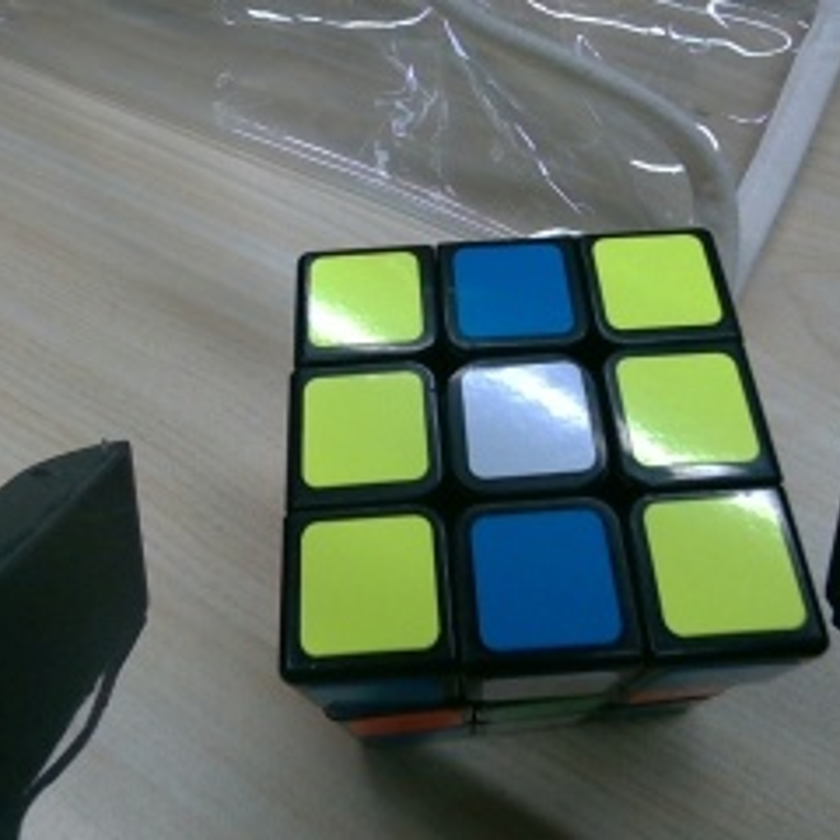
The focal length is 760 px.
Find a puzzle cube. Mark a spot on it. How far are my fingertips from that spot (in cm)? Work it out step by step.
Where the fingertips would meet: at (479, 463), depth ≈ 11.2 cm
Puzzle cube: at (547, 568), depth ≈ 8.1 cm
Ahead = object depth − fingertip depth = 8.1 − 11.2 = -3.1 cm
Right of the fingertips ≈ 0.5 cm
Down from the fingertips ≈ 0.9 cm
Distance = √(ahead² + right² + down²) = √((-3.1)² + 0.5² + 0.9²) = 3.3 cm
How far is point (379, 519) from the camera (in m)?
0.09
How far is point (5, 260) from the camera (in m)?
0.18
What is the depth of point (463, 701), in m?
0.09
